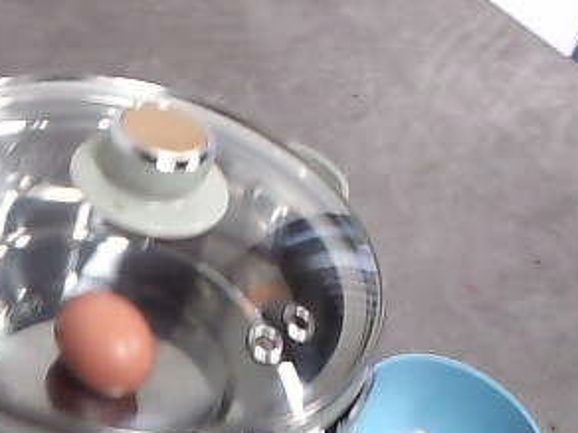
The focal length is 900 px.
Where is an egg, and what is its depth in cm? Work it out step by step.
Location: (103, 337)
Endpoints: (67, 303), (144, 380)
Size in pixels = √((144 − 67)² + (380 − 303)²) = 109 px
Actual size ≈ 5.3 cm
Distance from the camera = focal length × actual size / size in pixels = 900 × 5.3 / 109 = 43.8 cm
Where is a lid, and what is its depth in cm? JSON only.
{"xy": [24, 194], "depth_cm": 45.9}
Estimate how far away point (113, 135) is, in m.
0.37
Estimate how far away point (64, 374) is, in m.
0.46
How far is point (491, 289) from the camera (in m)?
0.69
